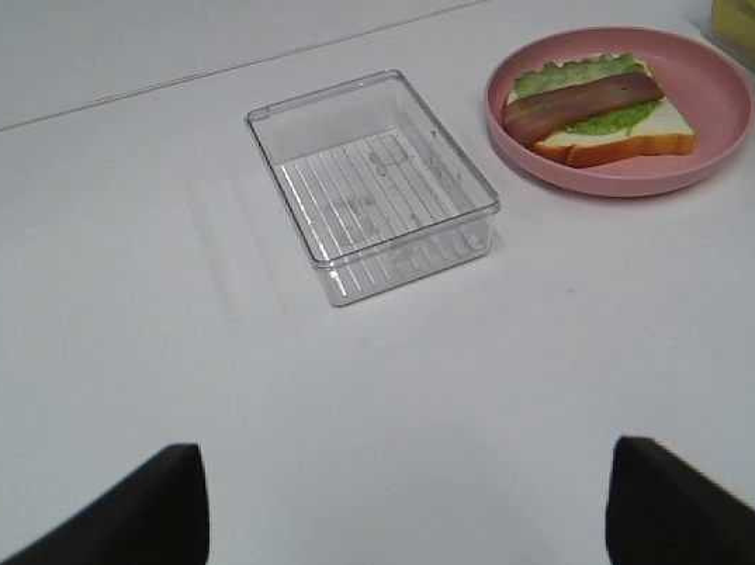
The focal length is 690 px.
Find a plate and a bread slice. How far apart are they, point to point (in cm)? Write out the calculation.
Plate: pixel (709, 90), depth ≈ 58.2 cm
Bread slice: pixel (665, 132), depth ≈ 53.6 cm
Offset across the image ≈ 7.0 cm
Depth offset = 58.2 - 53.6 = 4.6 cm
Straight-line distance = √(offset across the image² + depth offset²) = √(7.0² + 4.6²) = 8.4 cm
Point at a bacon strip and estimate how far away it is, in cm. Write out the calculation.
Location: (530, 118)
Edges: (506, 129), (648, 76)
Size in the image = √((648 - 506)² + (129 - 76)²) = 152 px
Physical size ≈ 12.5 cm
Depth = focal length × physical size / size in the image = 690 × 12.5 / 152 = 56.7 cm
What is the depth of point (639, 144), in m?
0.54
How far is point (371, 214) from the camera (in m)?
0.53
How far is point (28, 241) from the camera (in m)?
0.54
